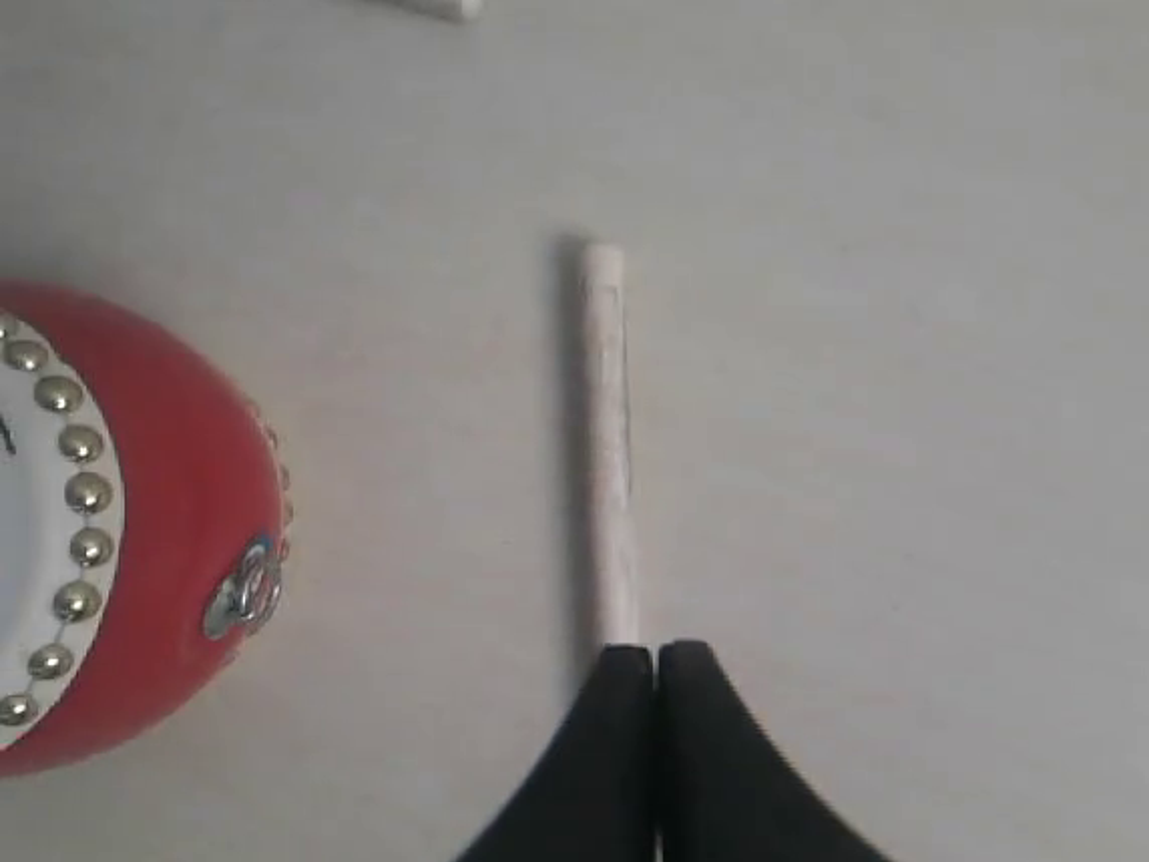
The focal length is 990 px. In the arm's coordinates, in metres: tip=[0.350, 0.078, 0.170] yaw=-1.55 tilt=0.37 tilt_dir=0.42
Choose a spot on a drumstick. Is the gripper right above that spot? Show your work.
Drumstick: at (613, 543)
Going straight down, the gripper lands at: (722, 540)
Error right in the image ≈ -0.034 m
Error up in the image ≈ -0.002 m
Image right, in the arm's axes = (cos(yaw), sin(yaw)) = (cos(-1.55), sin(-1.55)) = (0.021, -1.000)
Image up, in the arm's axes = (-sin(yaw), cos(yaw)) = (1.000, 0.021)
Move = error right × image right + error up × image up = -0.034 × (0.021, -1.000) + (-0.002) × (1.000, 0.021) = (-0.003, 0.034) m
Target = tip + move = (0.350, 0.078) + (-0.003, 0.034) = (0.347, 0.112) m
Length of the move = √((-0.003)² + 0.034²) = 0.034 m
Lined up (within 0.02 m)? 0.034 ≥ 0.02, so no
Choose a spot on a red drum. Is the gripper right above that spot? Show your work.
Red drum: at (145, 511)
Going straight down, the gripper lands at: (722, 540)
Error right in the image ≈ -0.135 m
Error up in the image ≈ 0.012 m
Image right, in the arm's axes = (cos(yaw), sin(yaw)) = (cos(-1.55), sin(-1.55)) = (0.021, -1.000)
Image up, in the arm's axes = (-sin(yaw), cos(yaw)) = (1.000, 0.021)
Move = error right × image right + error up × image up = -0.135 × (0.021, -1.000) + 0.012 × (1.000, 0.021) = (0.009, 0.135) m
Target = tip + move = (0.350, 0.078) + (0.009, 0.135) = (0.359, 0.213) m
Length of the move = √(0.009² + 0.135²) = 0.135 m
Lined up (within 0.02 m)? 0.135 ≥ 0.02, so no
